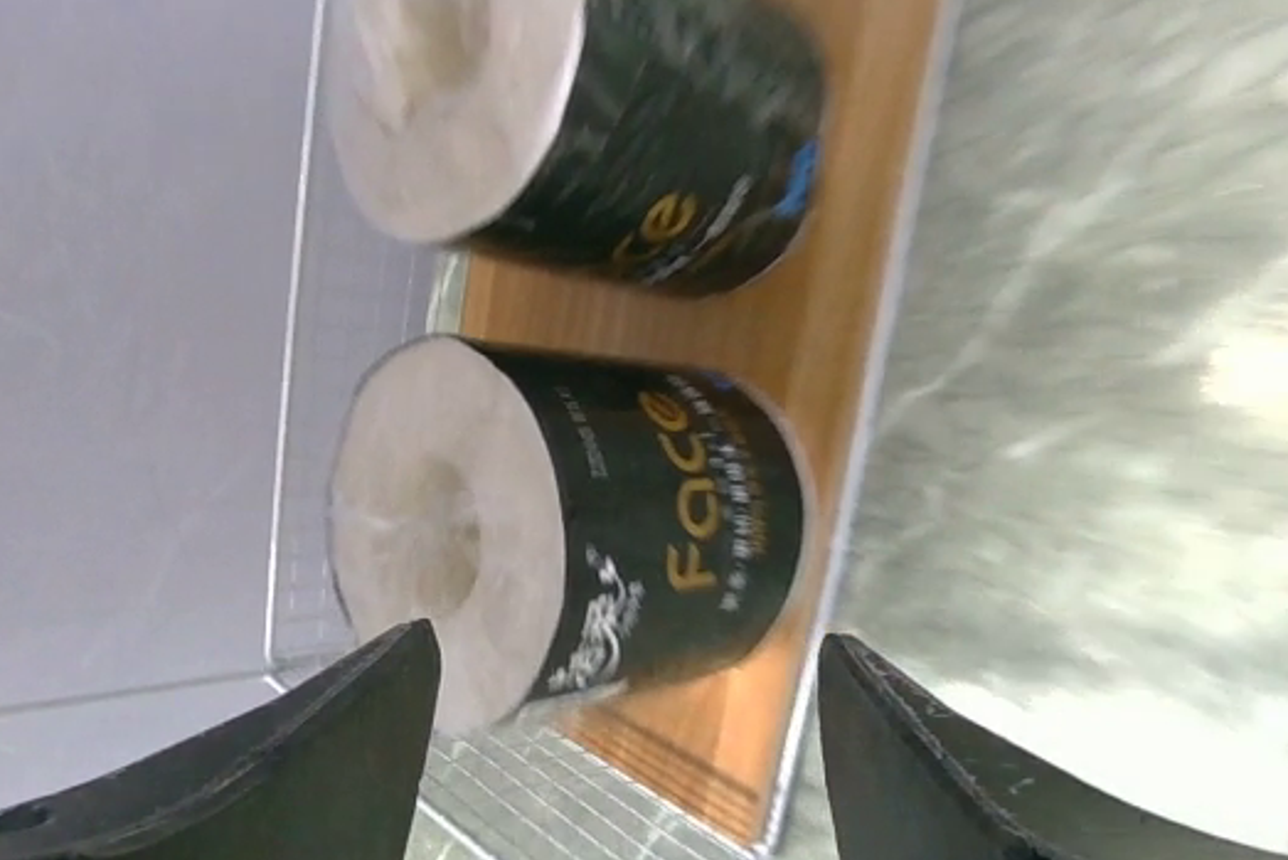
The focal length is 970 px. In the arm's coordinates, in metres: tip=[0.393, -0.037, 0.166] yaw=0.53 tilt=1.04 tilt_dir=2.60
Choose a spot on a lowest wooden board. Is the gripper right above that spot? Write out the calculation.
Lowest wooden board: pixel (703, 740)
Spot straight below the gripper: (992, 593)
Offset right in the picture ~ -0.096 m
Offset up in the picture ~ -0.055 m
Picture right, in the arm's axes = (cos(yaw), sin(yaw)) = (cos(0.53), sin(0.53)) = (0.863, 0.506)
Picture up, in the arm's axes = (-sin(yaw), cos(yaw)) = (-0.506, 0.863)
Move = offset right * picture right + offset up * picture up = -0.096 * (0.863, 0.506) + (-0.055) * (-0.506, 0.863) = (-0.055, -0.096) m
Goal = tip + move = (0.393, -0.037) + (-0.055, -0.096) = (0.338, -0.133) m
Length of the move = sqrt((-0.055)**2 + (-0.096)**2) = 0.111 m
Lined up (within 0.02 m)? 0.111 >= 0.02, so no
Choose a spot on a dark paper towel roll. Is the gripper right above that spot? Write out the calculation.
Dark paper towel roll: pixel (572, 104)
Spot straight below the gripper: (992, 593)
Offset right in the picture ~ -0.053 m
Offset up in the picture ~ 0.110 m
Picture right, in the arm's axes = (cos(yaw), sin(yaw)) = (cos(0.53), sin(0.53)) = (0.863, 0.506)
Picture up, in the arm's axes = (-sin(yaw), cos(yaw)) = (-0.506, 0.863)
Move = offset right * picture right + offset up * picture up = -0.053 * (0.863, 0.506) + 0.110 * (-0.506, 0.863) = (-0.101, 0.068) m
Goal = tip + move = (0.393, -0.037) + (-0.101, 0.068) = (0.292, 0.031) m
Length of the move = sqrt((-0.101)**2 + 0.068**2) = 0.122 m
Lined up (within 0.02 m)? 0.122 >= 0.02, so no
